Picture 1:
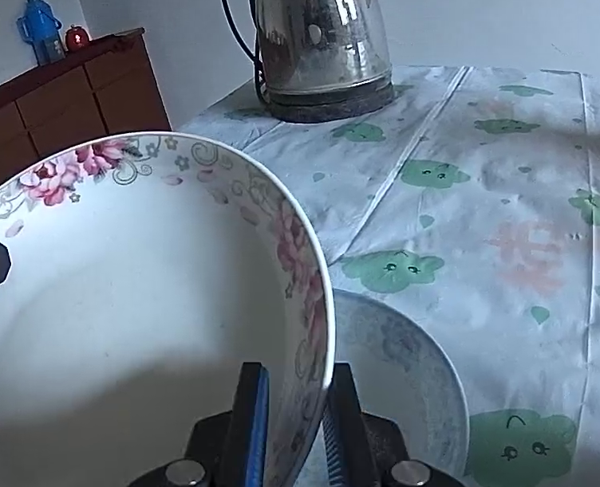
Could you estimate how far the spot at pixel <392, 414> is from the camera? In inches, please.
8.6
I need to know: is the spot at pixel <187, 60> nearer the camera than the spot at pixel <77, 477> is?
No.
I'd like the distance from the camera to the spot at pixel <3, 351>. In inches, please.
6.5
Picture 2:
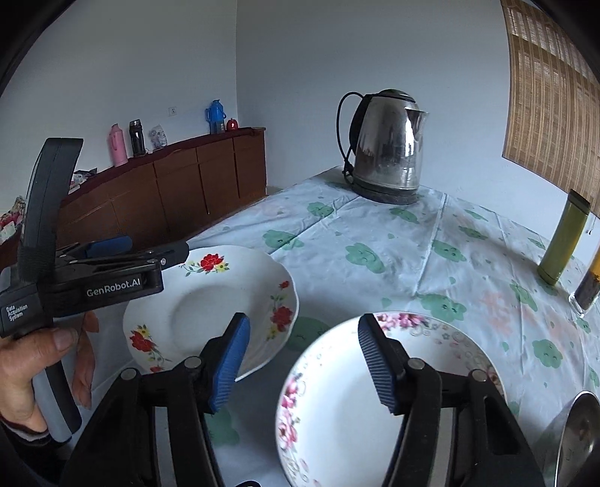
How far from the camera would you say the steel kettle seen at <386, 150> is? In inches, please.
16.4
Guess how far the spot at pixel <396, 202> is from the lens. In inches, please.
17.7
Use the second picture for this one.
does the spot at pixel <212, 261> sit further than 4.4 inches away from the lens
Yes.
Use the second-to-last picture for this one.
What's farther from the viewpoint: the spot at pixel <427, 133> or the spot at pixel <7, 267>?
spot at pixel <427, 133>
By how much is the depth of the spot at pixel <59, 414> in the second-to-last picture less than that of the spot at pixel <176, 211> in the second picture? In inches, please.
59.2
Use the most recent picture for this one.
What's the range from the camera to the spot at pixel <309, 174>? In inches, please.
81.9
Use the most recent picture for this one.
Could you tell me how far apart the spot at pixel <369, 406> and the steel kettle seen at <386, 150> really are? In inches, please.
17.7
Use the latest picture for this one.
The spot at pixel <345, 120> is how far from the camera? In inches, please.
62.3
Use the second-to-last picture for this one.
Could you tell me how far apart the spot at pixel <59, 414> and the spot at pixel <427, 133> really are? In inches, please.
16.8
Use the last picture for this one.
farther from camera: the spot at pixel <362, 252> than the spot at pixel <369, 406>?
Yes.
